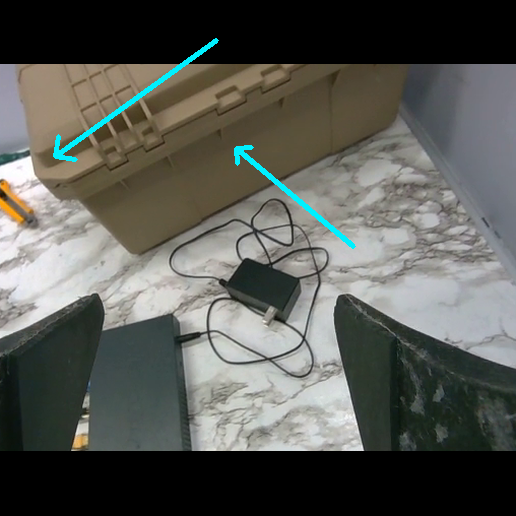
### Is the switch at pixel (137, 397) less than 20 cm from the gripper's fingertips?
nope

